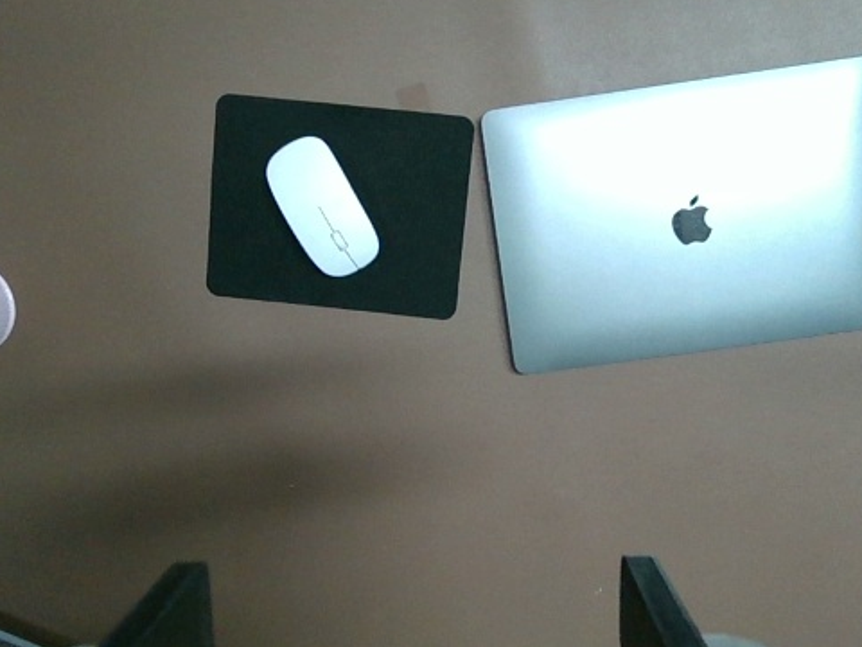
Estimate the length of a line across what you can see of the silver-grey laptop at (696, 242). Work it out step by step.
Actual size ≈ 20.9 cm
Opposite edges: (675, 84), (711, 348)
Apparent size = √((711 - 675)² + (348 - 84)²) = 266 px
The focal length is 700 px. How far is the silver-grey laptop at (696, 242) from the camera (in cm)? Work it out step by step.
Distance = focal length · actual size / apparent size = 700 · 20.9 / 266 = 55.0 cm
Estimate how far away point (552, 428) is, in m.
0.58
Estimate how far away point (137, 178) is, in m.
0.56
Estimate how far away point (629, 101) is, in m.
0.54
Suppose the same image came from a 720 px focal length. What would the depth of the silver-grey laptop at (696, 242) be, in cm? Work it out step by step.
Distance = focal length · actual size / apparent size = 720 · 20.9 / 266 = 56.6 cm
